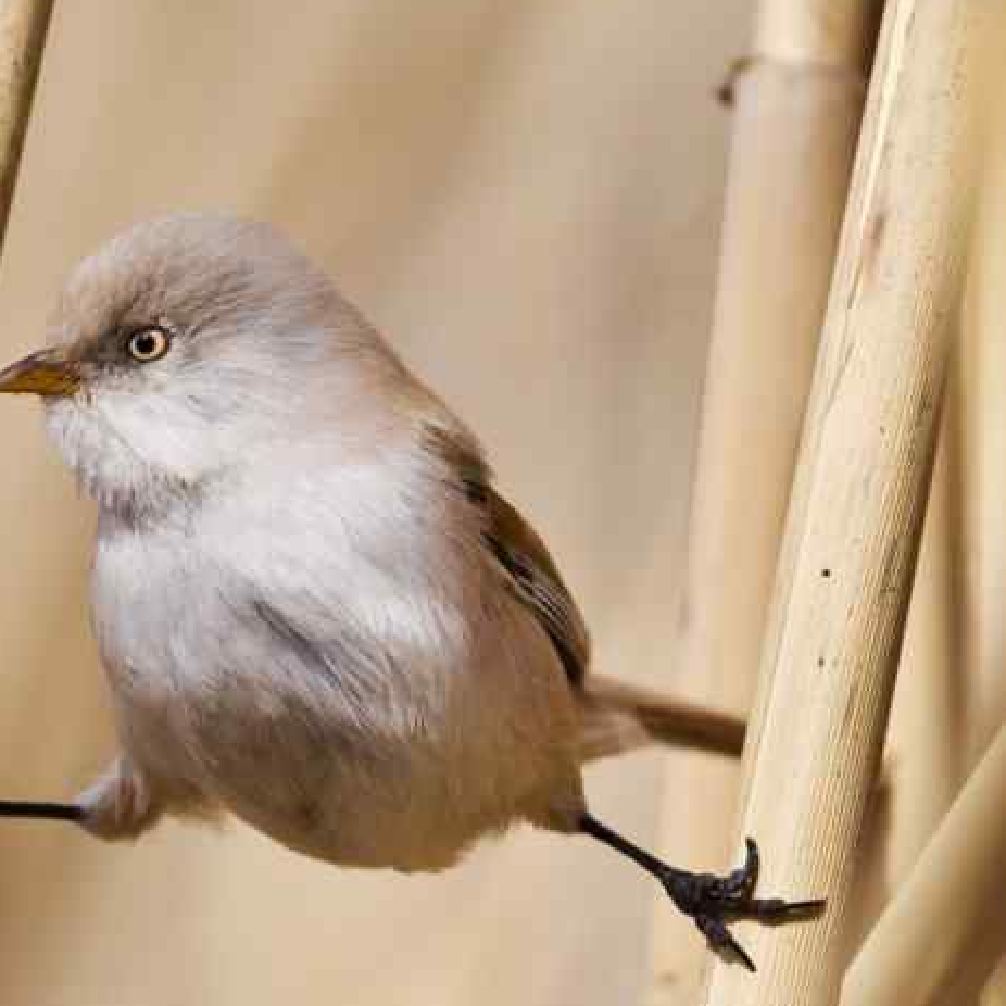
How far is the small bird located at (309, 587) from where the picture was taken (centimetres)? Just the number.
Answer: 28.0
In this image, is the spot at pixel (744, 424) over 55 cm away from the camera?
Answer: No
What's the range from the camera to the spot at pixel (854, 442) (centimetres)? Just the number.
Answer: 23.8
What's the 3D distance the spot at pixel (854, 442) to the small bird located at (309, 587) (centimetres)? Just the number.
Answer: 6.0
